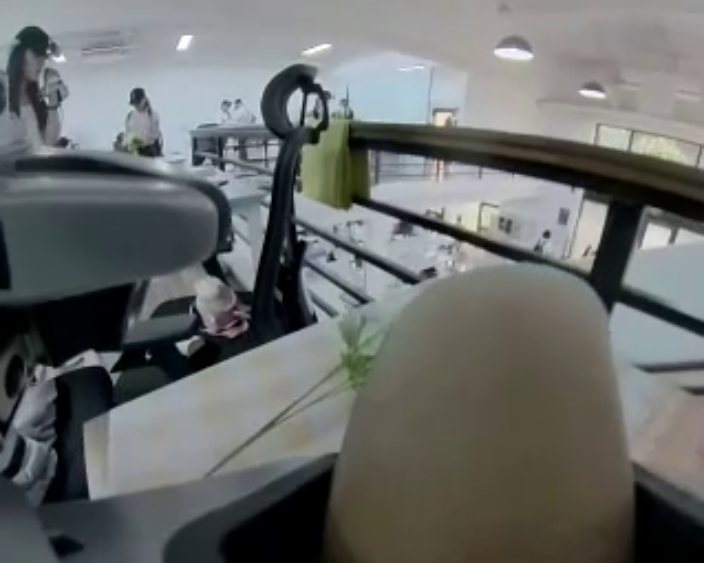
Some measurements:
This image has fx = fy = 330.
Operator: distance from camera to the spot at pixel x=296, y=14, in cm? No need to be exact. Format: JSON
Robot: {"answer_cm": 403}
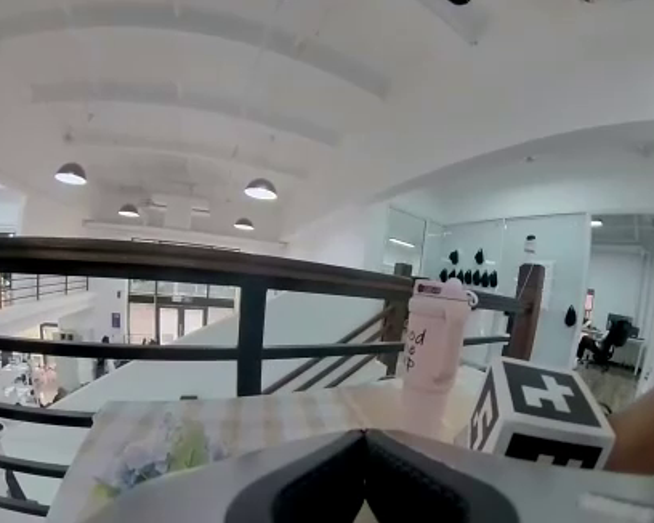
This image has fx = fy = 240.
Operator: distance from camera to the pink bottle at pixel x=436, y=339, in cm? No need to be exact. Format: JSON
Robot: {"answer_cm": 30}
